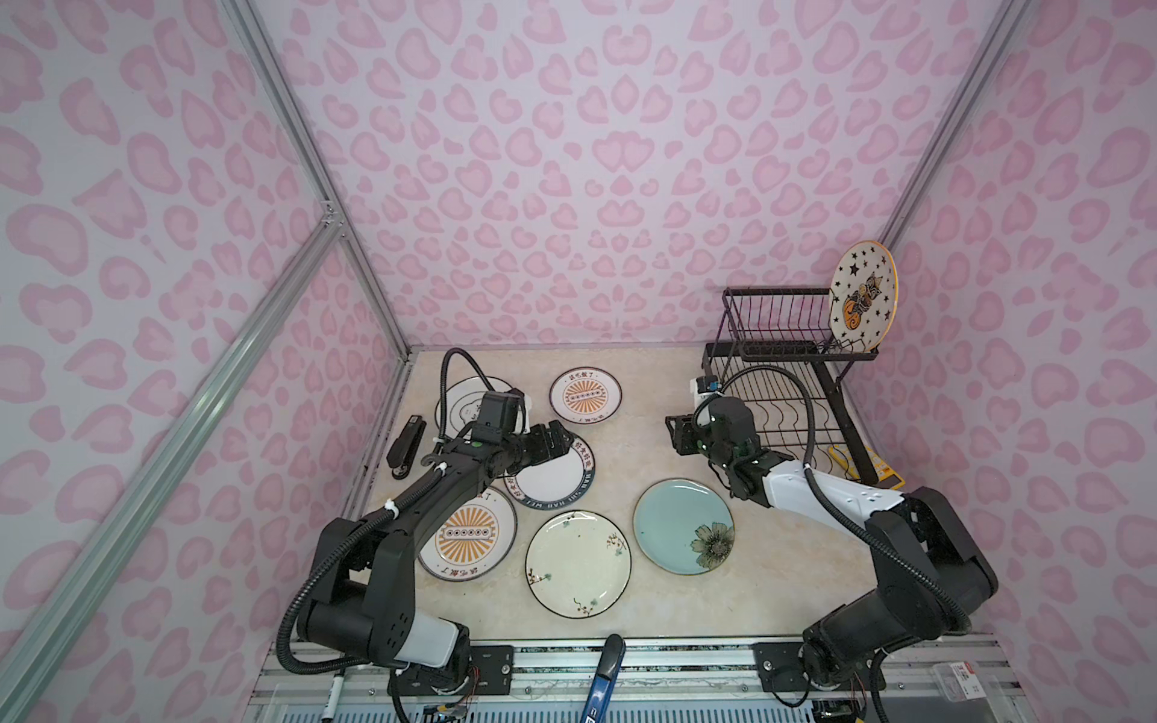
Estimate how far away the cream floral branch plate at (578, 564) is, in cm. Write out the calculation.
Edges: (578, 510), (578, 619)
Real size: about 19.6 cm
Apparent size = 619 - 510 = 109 px
Focal length: about 450 px
Depth = focal length * real size / apparent size = 450 * 19.6 / 109 = 80.9 cm
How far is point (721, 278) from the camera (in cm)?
110.4
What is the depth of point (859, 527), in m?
0.468
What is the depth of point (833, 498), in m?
0.542
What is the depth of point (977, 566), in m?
0.460
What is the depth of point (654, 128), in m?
0.858
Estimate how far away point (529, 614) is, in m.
0.810
